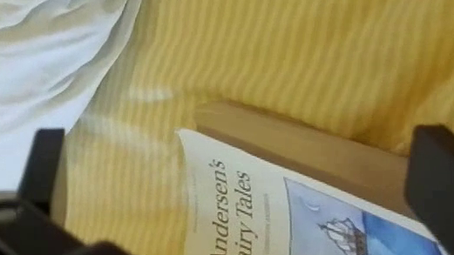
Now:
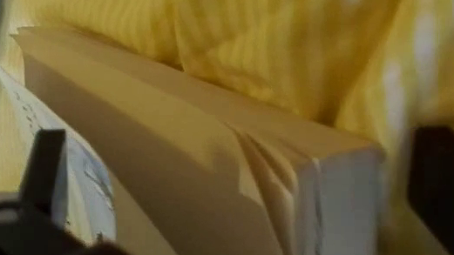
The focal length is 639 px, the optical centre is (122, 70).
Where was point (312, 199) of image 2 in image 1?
out of view
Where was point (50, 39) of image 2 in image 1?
[259, 123]
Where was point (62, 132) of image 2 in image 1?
on the gripper
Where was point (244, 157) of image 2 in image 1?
out of view
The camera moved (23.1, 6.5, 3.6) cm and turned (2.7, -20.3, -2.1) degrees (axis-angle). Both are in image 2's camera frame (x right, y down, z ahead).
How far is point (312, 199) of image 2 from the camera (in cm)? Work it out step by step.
Match in image 1: out of view, so can't triangulate
Depth ≈ 15.1 cm
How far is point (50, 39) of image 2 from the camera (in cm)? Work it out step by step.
Match in image 1: (259, 123)
Lens distortion: small
With the camera's turn undone = (259, 123) rotated by (-2.7, 20.3, 2.1) degrees = (526, 175)
Shift in x = 526 - 50 = 476 px
Pixels from centre = 526 - 122 = 404 px
Depth = (focal length * move right - pixels from centre * move ahead) / shift = (639 * 23.1 - 404 * 3.6) / 476 = (14760.9 - 1454.4) / 476 = 13306.5 / 476 = 28.0 cm
